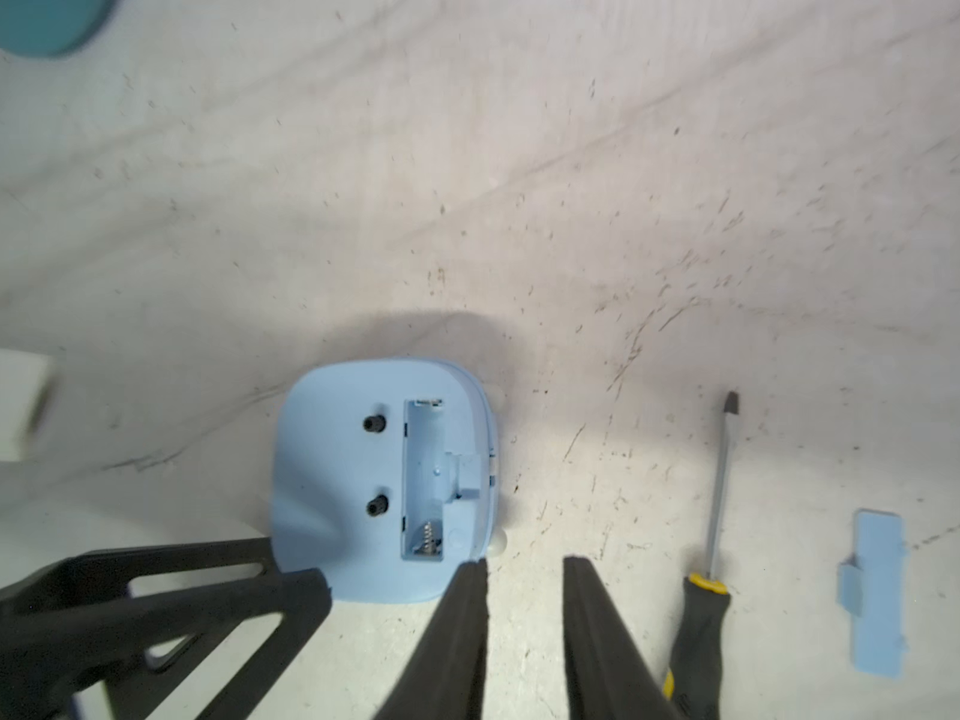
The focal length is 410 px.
### how much do i slide the jaws over and up or down so they're lined up on the loose blue cover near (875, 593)
Right by 14.3cm, down by 6.7cm

### State whether the screwdriver appears left or right of the gripper.
Right

### How far does the TCP still need to travel forward to reach the level of the loose blue cover?
4.4cm

